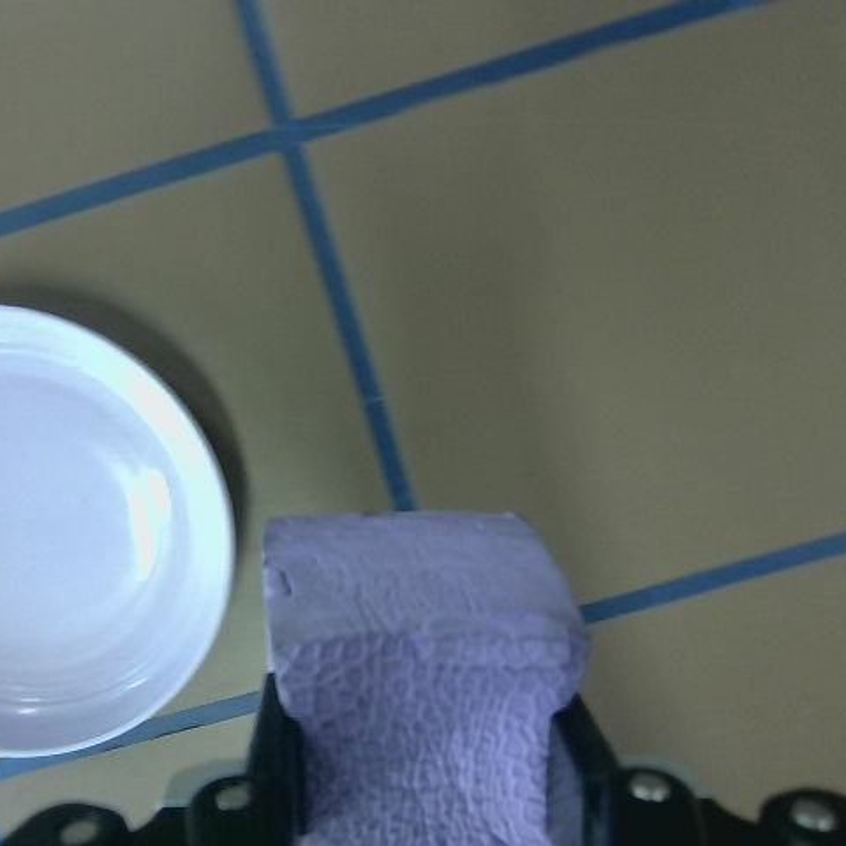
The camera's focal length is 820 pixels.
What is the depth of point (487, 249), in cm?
34.8
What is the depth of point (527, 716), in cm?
13.7
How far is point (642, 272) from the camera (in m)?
0.349
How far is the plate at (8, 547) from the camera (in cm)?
36.3
